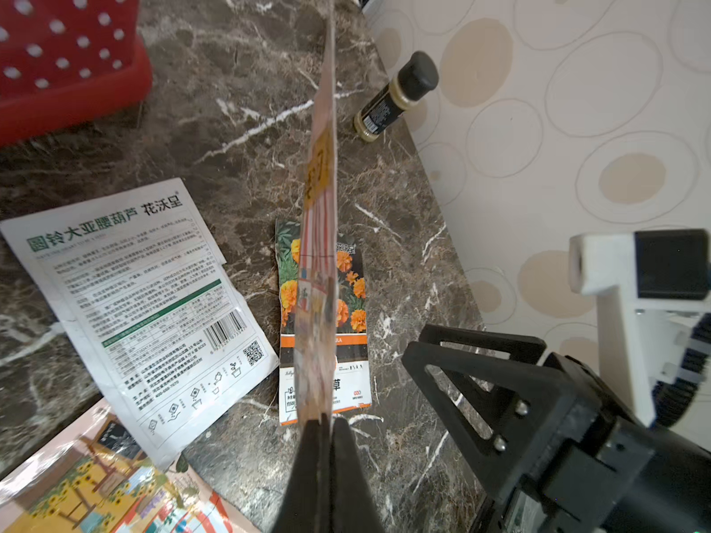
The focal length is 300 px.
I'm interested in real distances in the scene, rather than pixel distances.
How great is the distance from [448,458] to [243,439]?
27.5cm

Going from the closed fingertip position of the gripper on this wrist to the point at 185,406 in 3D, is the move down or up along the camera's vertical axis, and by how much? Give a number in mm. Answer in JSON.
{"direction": "down", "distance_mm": 44}

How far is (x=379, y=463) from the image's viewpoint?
31.4 cm

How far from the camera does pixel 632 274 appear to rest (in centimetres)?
15.9

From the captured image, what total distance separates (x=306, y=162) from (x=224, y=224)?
0.124m

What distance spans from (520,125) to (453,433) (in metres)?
0.432

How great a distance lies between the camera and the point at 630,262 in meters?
0.160

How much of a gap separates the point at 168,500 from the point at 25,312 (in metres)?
0.144

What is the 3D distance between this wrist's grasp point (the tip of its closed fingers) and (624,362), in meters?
0.155

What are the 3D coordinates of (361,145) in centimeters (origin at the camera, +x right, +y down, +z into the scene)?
(0.6, -15.1, 40.1)

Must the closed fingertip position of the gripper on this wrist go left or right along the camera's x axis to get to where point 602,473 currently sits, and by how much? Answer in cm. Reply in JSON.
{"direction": "right", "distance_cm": 11.4}

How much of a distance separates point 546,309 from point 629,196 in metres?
0.182

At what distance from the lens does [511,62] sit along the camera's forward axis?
436 millimetres

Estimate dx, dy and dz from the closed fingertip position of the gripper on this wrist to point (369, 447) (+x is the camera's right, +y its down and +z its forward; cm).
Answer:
(2.3, 12.4, 21.5)

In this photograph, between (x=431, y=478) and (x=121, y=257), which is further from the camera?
(x=431, y=478)

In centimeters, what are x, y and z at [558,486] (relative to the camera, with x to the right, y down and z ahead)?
(9.0, 9.3, 14.4)

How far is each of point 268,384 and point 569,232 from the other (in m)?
0.454

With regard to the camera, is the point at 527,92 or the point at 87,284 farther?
the point at 527,92

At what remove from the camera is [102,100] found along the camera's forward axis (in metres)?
0.186

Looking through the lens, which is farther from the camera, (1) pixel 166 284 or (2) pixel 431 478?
(2) pixel 431 478

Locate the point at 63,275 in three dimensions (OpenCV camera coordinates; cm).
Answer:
(-18.6, 0.5, 17.0)

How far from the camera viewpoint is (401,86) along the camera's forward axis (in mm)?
339

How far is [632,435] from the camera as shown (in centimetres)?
13.6

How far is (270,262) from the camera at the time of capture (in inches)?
10.80

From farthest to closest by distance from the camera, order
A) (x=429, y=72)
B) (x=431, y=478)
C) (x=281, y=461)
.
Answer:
(x=431, y=478) > (x=429, y=72) > (x=281, y=461)

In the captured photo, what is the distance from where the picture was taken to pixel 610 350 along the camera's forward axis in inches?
6.73

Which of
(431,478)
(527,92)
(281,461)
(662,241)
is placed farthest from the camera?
(527,92)
